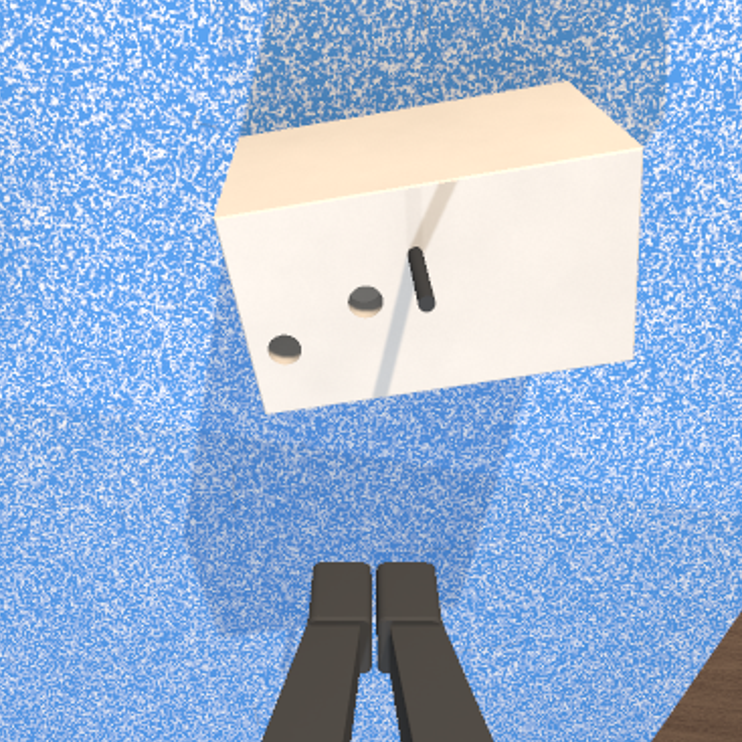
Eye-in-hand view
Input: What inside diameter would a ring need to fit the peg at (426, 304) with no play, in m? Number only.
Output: 0.004
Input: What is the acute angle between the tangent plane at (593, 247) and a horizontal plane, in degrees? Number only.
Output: 0
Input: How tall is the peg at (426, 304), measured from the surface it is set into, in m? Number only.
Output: 0.030
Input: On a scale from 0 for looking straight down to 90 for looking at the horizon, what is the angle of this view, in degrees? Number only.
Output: 31
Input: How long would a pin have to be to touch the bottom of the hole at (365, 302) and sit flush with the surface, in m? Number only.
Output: 0.010
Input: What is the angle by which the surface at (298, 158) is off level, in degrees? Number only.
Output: 90
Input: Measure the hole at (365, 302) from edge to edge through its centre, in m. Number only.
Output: 0.009
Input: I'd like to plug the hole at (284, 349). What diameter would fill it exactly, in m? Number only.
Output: 0.009
